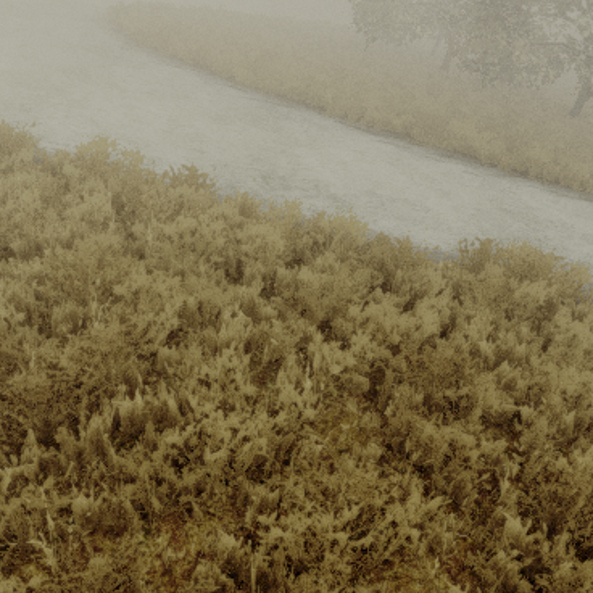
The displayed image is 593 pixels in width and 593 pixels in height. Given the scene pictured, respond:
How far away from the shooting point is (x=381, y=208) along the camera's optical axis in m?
9.26

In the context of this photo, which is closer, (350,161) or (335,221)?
(335,221)

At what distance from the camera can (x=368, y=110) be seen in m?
14.5

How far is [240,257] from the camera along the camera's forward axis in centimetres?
633

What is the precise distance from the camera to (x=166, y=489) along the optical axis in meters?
3.44

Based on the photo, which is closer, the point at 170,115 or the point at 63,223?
the point at 63,223

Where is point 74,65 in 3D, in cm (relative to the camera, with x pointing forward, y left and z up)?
(1441, 617, 653)

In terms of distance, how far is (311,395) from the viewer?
429cm

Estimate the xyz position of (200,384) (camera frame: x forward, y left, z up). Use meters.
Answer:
(4.61, 0.82, -0.75)

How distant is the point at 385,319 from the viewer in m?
5.01

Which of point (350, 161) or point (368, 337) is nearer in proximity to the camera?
point (368, 337)

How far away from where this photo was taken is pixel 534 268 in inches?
285

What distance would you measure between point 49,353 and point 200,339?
1.21 metres

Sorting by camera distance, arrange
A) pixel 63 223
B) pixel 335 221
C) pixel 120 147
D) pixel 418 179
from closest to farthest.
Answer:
pixel 63 223
pixel 335 221
pixel 120 147
pixel 418 179

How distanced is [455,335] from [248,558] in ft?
10.8

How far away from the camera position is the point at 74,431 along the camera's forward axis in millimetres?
4063

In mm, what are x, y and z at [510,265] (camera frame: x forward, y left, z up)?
(7158, -3053, 464)

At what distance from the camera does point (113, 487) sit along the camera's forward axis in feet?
12.1

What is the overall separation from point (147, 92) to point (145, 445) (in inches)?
462

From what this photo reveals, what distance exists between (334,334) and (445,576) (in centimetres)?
242

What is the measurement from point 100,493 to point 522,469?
133 inches

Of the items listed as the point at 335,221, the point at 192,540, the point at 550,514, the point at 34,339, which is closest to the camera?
the point at 192,540

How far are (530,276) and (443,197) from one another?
4069 millimetres
